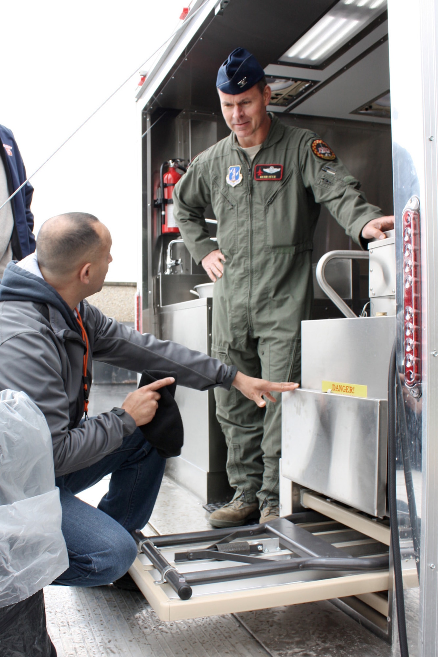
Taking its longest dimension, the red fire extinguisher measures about 0.37 metres.
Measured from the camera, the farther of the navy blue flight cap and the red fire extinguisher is the red fire extinguisher.
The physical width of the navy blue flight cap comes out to 0.15 metres.
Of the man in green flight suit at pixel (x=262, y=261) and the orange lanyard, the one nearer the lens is the orange lanyard.
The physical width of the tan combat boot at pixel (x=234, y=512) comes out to 0.10 metres.
